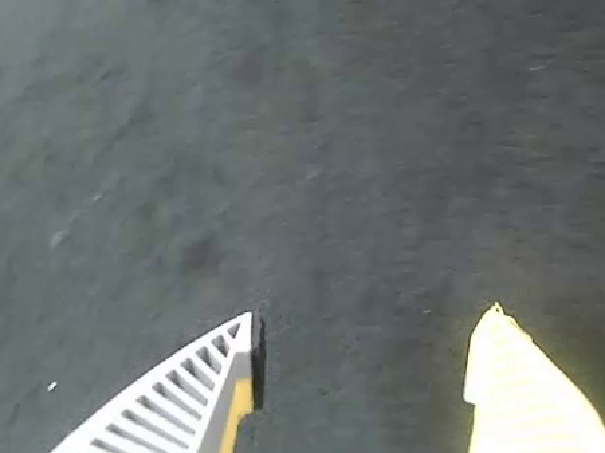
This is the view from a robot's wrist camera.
The distance between the lens and the spot at pixel (270, 115) is 0.199 m.
The z-distance from the camera to the spot at pixel (310, 225) is 0.181 m.
The range from the camera to the spot at pixel (387, 204) is 0.177 m.
